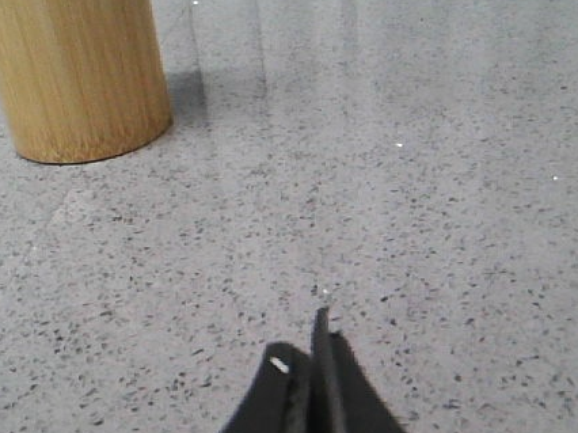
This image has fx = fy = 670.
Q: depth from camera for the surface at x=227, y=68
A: It's roughly 41.3 cm from the lens.
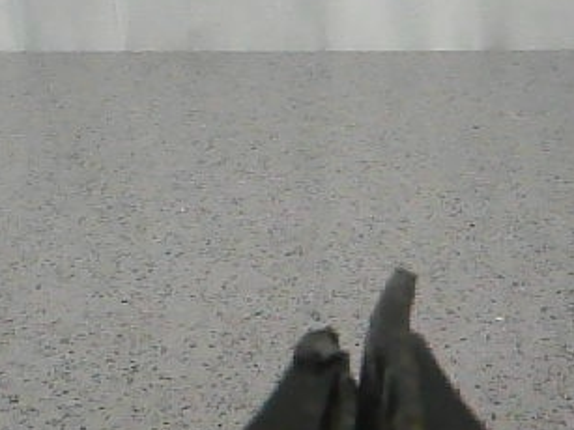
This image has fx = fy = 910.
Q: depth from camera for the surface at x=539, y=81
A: It's roughly 73.5 cm from the lens.
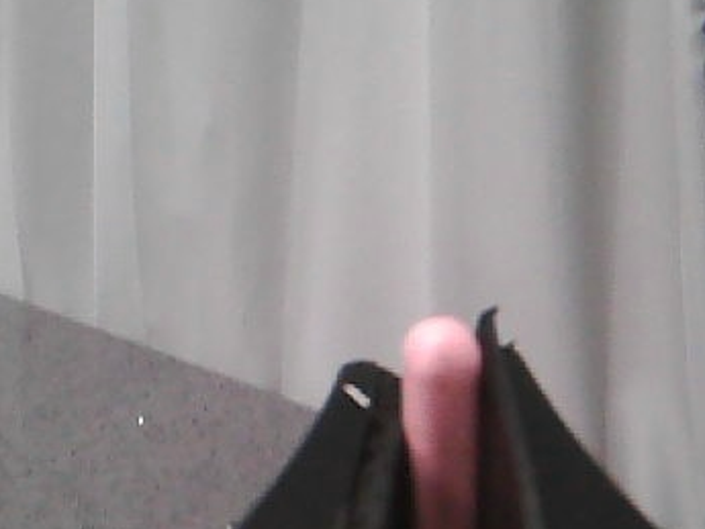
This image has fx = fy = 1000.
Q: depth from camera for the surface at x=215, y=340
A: It's roughly 76.9 cm from the lens.
